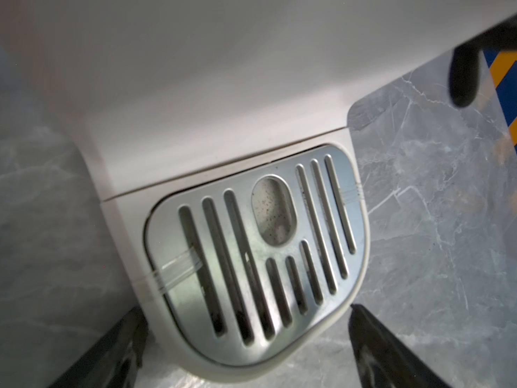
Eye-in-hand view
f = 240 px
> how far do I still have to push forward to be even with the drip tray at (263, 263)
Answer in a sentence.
The approach depth from the fingertips to the drip tray at (263, 263) is about 6 mm.
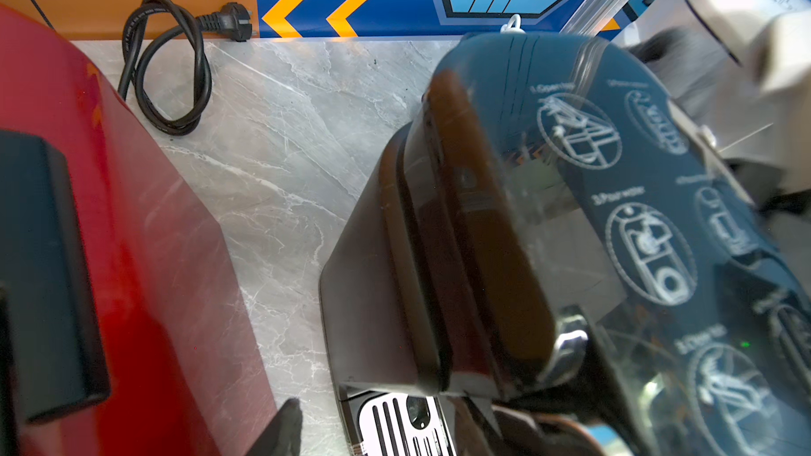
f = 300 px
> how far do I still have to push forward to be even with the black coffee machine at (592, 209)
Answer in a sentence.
The approach depth from the fingertips to the black coffee machine at (592, 209) is about 6 mm.
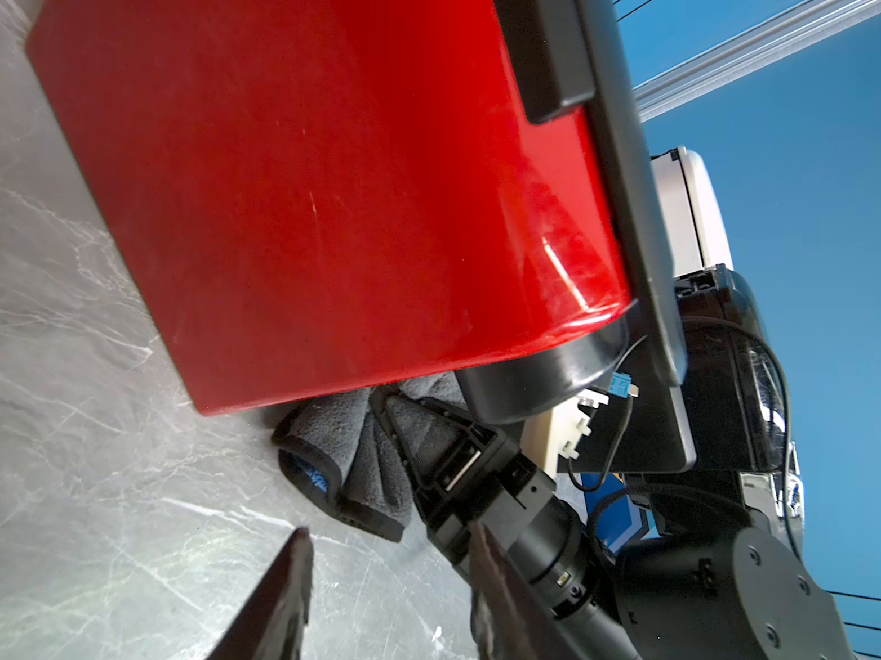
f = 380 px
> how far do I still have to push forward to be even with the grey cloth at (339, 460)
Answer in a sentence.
The approach depth from the fingertips to the grey cloth at (339, 460) is about 97 mm.
